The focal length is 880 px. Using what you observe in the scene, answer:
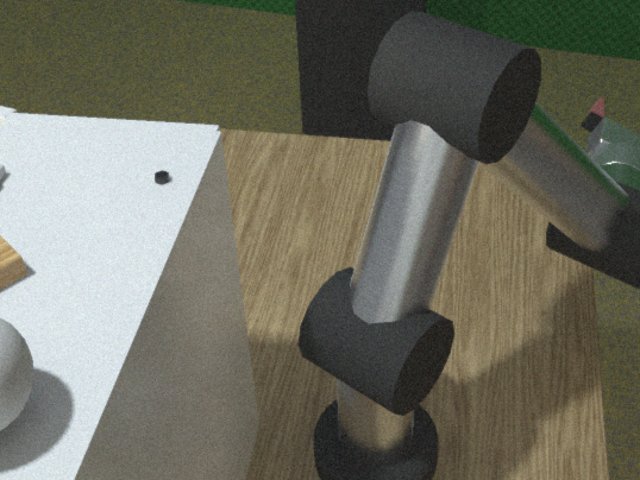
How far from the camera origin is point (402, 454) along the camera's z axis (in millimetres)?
824

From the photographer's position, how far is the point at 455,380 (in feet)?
3.073

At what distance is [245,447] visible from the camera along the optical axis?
33.21 inches

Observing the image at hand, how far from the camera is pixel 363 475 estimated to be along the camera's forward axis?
81.5 centimetres

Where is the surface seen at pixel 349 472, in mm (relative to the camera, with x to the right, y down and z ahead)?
(27, 213, 818)

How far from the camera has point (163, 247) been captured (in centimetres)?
56.5

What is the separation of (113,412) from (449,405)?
0.498 m

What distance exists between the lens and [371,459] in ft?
2.668

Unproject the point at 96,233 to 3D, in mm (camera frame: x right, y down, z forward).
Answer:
(-147, -4, 578)

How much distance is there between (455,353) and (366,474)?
20.3 centimetres

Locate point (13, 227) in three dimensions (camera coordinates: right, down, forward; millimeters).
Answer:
(-204, -8, 586)

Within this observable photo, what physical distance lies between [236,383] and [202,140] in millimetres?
238

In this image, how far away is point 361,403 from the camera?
2.506 ft

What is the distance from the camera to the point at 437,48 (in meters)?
0.640

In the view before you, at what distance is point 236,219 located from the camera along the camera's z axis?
45.09 inches
